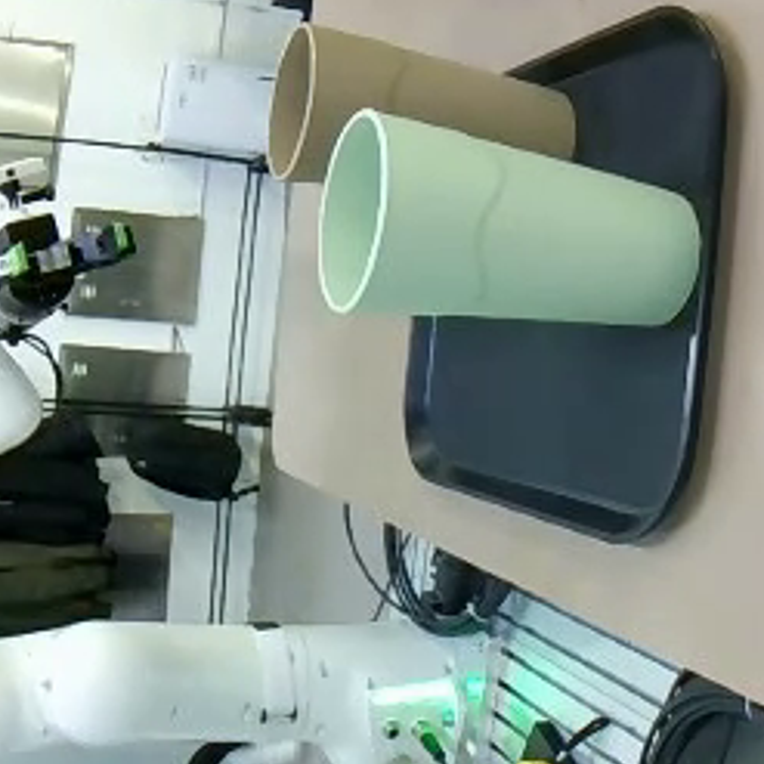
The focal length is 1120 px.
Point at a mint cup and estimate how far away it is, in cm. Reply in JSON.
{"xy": [440, 224], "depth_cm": 43.4}
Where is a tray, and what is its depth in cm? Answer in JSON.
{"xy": [564, 425], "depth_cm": 61.0}
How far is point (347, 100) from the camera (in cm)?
53.5
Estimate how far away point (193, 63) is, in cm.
416.3
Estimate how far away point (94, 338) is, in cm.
422.2
